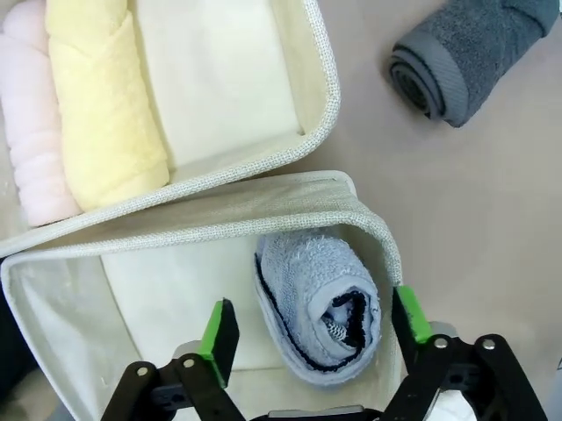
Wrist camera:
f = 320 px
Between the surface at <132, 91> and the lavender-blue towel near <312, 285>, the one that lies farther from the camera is the surface at <132, 91>.
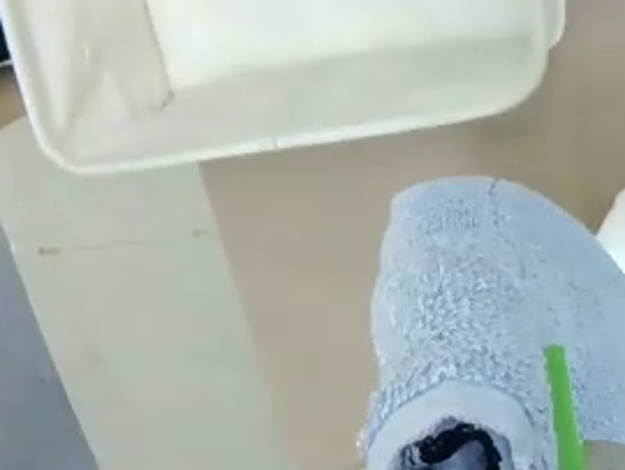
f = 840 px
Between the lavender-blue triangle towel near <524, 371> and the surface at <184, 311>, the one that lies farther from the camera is the surface at <184, 311>.
